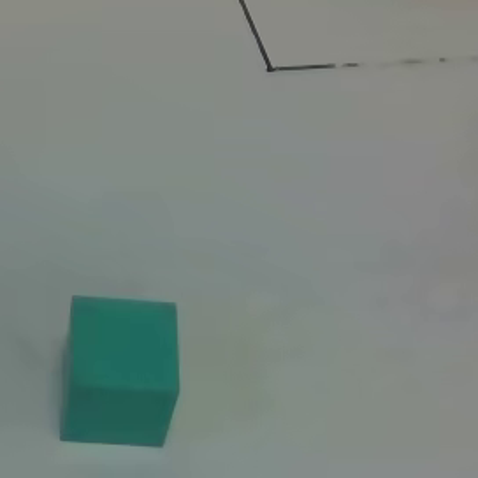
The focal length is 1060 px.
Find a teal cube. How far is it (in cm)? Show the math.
Position in the image: (123, 347)
Opposite edges: (117, 444), (126, 298)
Size in the image = √((126 - 117)² + (444 - 298)²) = 146 px
Real size ≈ 5.4 cm
Distance from the camera = focal length · real size / size in the image = 1060 · 5.4 / 146 = 39.2 cm
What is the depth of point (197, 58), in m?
0.540
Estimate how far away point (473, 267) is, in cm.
47.7
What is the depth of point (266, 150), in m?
0.507
